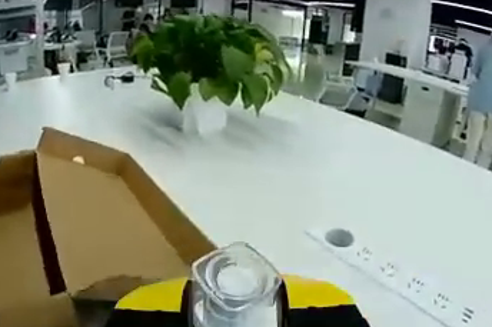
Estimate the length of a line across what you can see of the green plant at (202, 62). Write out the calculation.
Actual size ≈ 36.5 cm
Opposite edges: (133, 60), (287, 66)
Apparent size = √((287 - 133)² + (66 - 60)²) = 154 px
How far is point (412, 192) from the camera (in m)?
0.505
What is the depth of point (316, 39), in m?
5.424
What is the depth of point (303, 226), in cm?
40.9
